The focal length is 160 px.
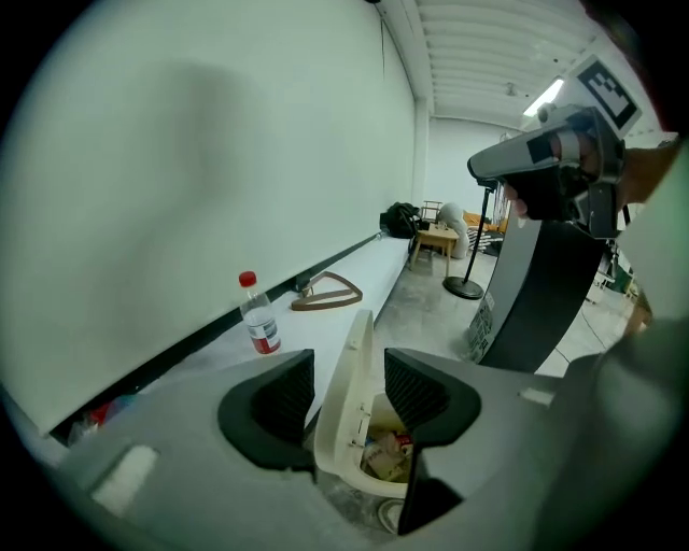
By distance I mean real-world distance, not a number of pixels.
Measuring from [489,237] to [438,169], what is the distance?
1.650 m

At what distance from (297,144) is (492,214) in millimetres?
3861

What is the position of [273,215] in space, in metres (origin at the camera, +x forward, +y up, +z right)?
(0.404, 0.154, -0.193)

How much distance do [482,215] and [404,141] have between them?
1170 mm

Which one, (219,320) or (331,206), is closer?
(219,320)

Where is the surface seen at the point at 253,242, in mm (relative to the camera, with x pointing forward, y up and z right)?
(370, 75, -230)

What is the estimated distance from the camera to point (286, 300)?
584mm

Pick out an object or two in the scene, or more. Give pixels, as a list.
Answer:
- upright lid [348, 407]

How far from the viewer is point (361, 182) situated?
0.816 metres

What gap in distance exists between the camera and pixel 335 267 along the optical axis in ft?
2.892

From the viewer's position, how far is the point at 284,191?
1.350 feet

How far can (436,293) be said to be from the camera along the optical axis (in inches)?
54.25

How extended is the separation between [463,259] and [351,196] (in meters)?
2.307

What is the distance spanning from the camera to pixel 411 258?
5.951ft

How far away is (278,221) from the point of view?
42.2 centimetres

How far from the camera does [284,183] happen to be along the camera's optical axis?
0.404 m

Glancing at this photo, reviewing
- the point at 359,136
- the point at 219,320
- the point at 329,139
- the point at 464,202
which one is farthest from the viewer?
the point at 464,202

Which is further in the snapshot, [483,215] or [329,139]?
[483,215]
